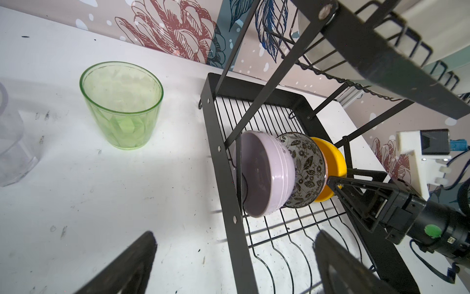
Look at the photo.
Q: Starting at the middle of the photo, does the path to the green translucent plastic tumbler head away from or towards the right border?
A: away from
Q: With the picture turned half a revolution, where would the gripper lie relative to the green translucent plastic tumbler, right or left?
A: left
